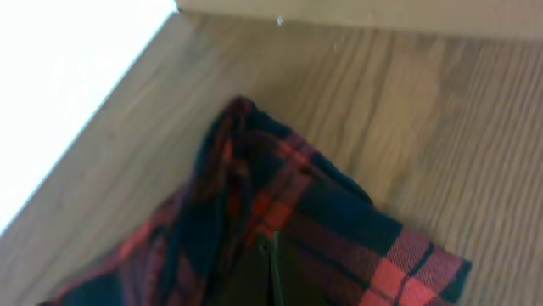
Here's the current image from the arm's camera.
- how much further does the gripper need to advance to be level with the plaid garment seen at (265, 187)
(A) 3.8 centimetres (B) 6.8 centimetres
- (B)
